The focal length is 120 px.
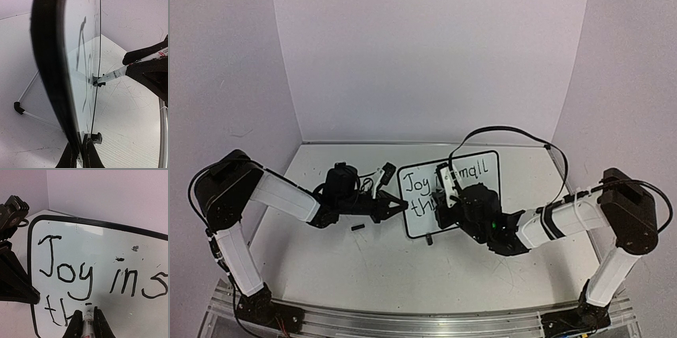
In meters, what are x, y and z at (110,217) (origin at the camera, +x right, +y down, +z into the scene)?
(0.124, -0.171, 0.543)

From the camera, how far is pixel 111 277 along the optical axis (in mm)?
114

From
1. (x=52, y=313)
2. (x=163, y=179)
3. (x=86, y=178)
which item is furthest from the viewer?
(x=86, y=178)

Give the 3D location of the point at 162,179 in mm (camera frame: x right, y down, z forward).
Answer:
(287, -274, 321)

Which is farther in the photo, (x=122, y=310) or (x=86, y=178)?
(x=86, y=178)

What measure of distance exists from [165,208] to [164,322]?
0.431 meters

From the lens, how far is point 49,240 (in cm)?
12.1

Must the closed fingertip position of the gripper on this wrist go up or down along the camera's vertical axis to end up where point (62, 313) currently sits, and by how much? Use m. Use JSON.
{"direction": "down", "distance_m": 0.023}

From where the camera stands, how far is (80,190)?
1.801 ft

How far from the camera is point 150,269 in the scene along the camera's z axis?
0.339 feet

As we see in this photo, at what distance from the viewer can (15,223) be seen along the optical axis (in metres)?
0.126

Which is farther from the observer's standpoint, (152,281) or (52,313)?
(52,313)

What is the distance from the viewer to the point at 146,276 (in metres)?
0.105

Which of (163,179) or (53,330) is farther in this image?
(163,179)

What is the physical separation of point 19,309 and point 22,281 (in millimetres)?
161

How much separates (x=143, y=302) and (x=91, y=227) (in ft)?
0.312

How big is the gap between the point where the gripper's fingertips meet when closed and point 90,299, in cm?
3.1

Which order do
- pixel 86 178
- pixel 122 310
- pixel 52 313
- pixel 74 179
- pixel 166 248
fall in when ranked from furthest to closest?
pixel 74 179 → pixel 86 178 → pixel 52 313 → pixel 122 310 → pixel 166 248

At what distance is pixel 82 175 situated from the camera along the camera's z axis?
495 millimetres

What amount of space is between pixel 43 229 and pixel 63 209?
2.026 ft

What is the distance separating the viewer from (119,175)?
40.7cm

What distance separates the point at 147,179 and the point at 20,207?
0.459m

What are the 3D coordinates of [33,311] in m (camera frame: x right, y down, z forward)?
(-0.074, 0.083, 0.151)

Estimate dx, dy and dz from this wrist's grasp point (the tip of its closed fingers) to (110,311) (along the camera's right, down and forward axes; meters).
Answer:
(0.025, 0.013, 0.028)

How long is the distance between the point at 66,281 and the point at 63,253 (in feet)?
0.100

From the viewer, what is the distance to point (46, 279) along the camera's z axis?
0.133 meters

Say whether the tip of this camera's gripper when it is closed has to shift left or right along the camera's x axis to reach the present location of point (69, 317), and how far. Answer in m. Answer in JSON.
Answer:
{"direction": "left", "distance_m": 0.023}
